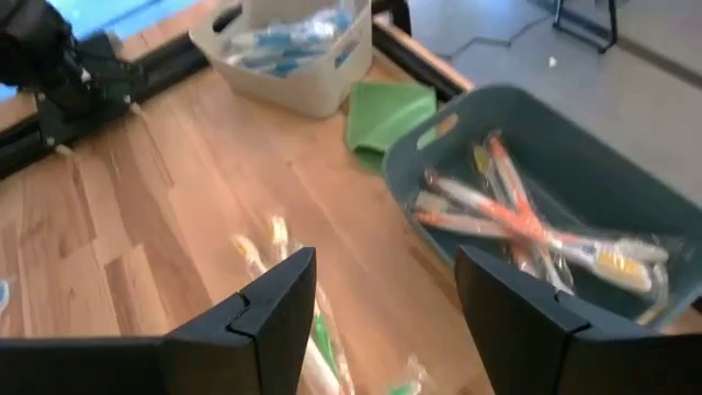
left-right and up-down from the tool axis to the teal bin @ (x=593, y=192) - right by 0.176 meters / down by 0.039 meters
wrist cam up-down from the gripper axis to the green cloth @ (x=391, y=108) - up by 0.010 meters
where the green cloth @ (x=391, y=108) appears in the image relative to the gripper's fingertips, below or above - above
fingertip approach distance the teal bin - 0.166 meters
